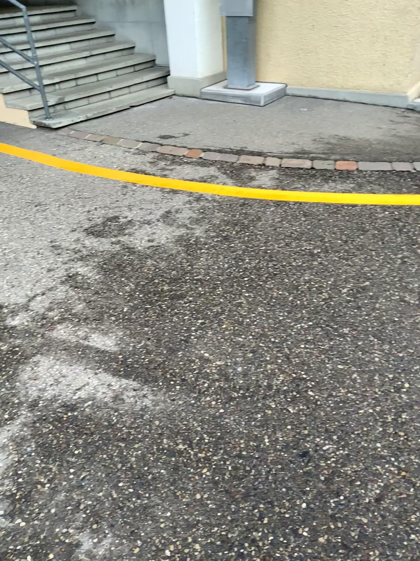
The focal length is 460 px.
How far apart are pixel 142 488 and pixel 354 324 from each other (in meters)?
1.20

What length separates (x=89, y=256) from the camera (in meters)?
2.70

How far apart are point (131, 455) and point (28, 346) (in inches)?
30.9

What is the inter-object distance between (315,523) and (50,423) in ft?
3.28

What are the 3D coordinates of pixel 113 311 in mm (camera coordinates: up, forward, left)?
(-181, 2287, 470)

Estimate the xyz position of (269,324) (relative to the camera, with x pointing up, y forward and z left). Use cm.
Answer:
(-23, 218, -28)

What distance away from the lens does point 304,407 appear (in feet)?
5.82

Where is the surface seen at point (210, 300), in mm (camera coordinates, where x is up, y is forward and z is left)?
(-130, 2342, -5)

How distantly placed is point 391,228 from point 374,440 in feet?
5.41

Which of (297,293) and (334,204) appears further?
(334,204)

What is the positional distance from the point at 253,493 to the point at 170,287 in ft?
3.90

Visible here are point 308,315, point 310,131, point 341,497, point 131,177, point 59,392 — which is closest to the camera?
point 341,497

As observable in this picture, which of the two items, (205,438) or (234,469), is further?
(205,438)

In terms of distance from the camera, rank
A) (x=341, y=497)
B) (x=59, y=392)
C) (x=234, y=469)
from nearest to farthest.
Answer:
(x=341, y=497) < (x=234, y=469) < (x=59, y=392)

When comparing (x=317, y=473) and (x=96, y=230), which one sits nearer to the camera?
(x=317, y=473)

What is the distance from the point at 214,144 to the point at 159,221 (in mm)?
1450

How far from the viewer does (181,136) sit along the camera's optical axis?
4.43m

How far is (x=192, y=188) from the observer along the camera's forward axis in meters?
3.48

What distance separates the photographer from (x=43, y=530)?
1422mm

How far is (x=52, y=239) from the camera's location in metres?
2.89

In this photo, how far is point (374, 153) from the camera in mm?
3938

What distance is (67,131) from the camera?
4637mm

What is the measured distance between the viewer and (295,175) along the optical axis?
3.62 m
